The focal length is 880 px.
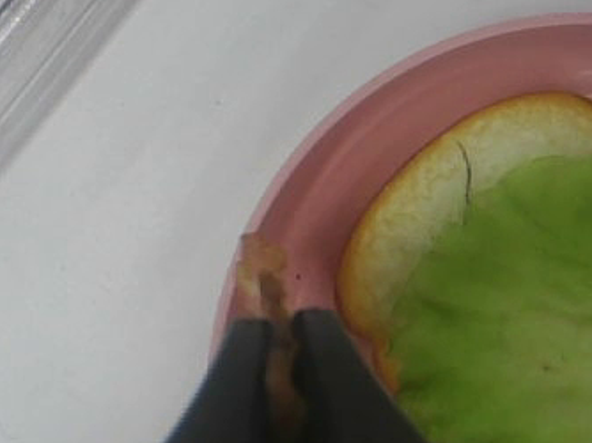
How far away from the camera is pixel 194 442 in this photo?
88mm

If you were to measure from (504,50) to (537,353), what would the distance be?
0.085 metres

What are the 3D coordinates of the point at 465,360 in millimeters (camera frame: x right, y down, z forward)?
(45, 37, 244)

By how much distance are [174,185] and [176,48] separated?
0.146ft

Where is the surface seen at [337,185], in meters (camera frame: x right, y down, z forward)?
(0.012, -0.011, 0.266)

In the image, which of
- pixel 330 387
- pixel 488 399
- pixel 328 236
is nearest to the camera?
pixel 330 387

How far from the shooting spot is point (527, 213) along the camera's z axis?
0.246 meters

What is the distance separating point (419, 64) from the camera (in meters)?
0.245

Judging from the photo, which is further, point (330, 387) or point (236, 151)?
point (236, 151)

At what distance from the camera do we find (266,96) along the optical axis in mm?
280

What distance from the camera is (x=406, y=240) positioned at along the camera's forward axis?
0.250 metres

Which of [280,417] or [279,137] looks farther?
[279,137]

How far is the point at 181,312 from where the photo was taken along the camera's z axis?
0.279 meters

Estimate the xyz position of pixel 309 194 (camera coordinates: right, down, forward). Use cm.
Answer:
(0.4, -0.8, 26.4)

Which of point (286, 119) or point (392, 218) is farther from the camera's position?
point (286, 119)

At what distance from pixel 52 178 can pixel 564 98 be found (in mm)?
159

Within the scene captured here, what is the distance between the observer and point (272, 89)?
280 mm

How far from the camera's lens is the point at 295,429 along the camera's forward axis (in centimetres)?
10.5

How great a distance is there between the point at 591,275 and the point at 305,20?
0.115m

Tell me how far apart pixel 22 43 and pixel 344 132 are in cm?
11.1

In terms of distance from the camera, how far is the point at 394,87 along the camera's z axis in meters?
0.251

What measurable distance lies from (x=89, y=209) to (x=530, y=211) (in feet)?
0.443

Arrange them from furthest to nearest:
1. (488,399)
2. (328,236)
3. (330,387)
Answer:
1. (328,236)
2. (488,399)
3. (330,387)
